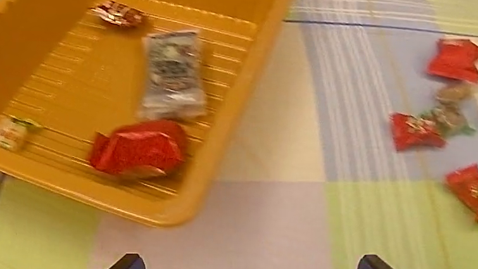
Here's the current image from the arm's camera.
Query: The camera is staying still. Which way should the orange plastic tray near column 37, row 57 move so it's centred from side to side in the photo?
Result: right
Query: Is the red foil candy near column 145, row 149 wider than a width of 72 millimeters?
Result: no
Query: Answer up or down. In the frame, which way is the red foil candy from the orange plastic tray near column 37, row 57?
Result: down
